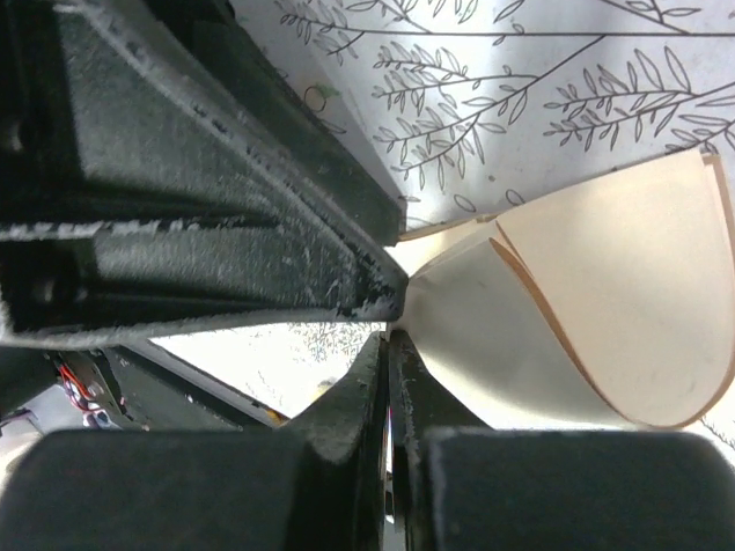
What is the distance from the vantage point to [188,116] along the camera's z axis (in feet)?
0.31

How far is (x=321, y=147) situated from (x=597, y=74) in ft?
0.25

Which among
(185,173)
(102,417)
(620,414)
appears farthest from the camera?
(102,417)

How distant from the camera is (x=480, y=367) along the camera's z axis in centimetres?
13.8

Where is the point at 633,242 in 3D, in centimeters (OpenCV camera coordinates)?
(6.4, -0.8, 11.7)

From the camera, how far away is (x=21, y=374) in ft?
1.42

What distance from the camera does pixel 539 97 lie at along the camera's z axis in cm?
11.8

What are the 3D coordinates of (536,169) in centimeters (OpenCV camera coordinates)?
(4.4, -2.7, 12.7)

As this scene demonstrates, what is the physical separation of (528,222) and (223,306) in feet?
0.26

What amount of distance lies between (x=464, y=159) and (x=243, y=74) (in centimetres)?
6.6

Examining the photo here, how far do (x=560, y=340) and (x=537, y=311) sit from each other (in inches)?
0.40

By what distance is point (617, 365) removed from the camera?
0.13m

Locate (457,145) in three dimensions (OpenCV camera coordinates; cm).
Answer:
(2.5, -3.6, 13.7)

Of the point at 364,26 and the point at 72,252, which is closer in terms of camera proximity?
the point at 72,252

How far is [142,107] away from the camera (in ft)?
0.31

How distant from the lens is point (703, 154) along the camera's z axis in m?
0.10

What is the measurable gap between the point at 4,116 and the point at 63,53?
0.58 inches

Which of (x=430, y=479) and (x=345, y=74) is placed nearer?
(x=430, y=479)

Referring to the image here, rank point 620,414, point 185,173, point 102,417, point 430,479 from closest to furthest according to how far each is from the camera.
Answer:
point 430,479, point 185,173, point 620,414, point 102,417

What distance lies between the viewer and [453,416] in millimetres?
83

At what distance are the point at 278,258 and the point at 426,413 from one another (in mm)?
47

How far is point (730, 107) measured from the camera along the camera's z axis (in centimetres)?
9.7
